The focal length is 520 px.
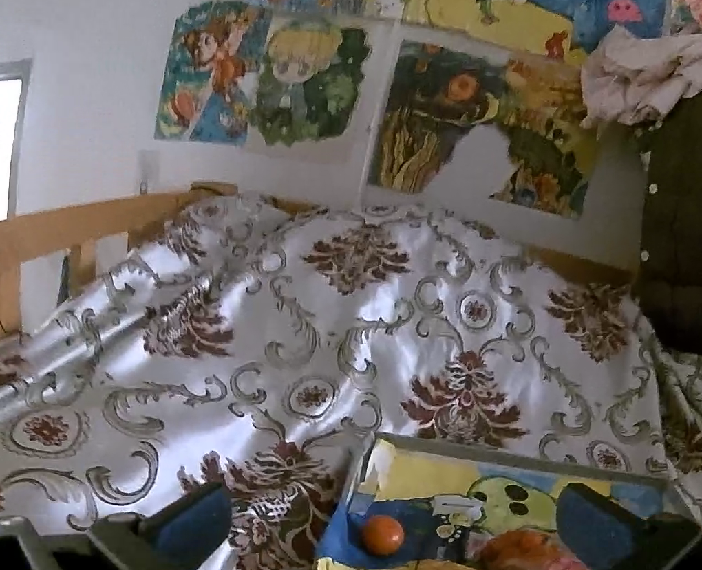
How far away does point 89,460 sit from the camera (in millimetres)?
326

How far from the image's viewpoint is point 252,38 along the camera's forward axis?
45.64 inches

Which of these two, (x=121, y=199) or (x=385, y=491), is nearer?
(x=385, y=491)

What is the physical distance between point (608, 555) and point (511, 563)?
29.0 centimetres

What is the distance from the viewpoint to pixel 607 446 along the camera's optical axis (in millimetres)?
580

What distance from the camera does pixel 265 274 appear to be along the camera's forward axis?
74.4cm

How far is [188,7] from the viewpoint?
3.766 feet

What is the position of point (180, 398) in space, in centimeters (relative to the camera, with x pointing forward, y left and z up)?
(47.6, 17.0, -10.7)

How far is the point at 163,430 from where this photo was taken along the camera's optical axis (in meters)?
0.40

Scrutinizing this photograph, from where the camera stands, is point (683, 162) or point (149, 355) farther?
point (683, 162)

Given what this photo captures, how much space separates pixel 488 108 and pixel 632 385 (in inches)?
29.61

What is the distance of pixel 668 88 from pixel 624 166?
0.33 metres

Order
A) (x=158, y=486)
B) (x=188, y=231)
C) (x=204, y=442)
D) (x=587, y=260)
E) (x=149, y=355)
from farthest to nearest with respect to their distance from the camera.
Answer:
(x=587, y=260), (x=188, y=231), (x=149, y=355), (x=204, y=442), (x=158, y=486)

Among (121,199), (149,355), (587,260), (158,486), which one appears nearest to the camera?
(158,486)

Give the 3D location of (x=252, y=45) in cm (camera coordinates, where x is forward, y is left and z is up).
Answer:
(116.3, 25.0, 60.3)

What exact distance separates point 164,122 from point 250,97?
0.23 metres

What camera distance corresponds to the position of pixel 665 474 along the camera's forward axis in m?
0.50

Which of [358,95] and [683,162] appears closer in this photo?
[683,162]

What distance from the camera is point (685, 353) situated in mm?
800

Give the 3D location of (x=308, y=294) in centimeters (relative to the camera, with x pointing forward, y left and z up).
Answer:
(71.9, 6.0, -1.3)

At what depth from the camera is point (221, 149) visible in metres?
1.22

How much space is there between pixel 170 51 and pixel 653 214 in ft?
3.94

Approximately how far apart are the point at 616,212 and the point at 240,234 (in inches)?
35.82
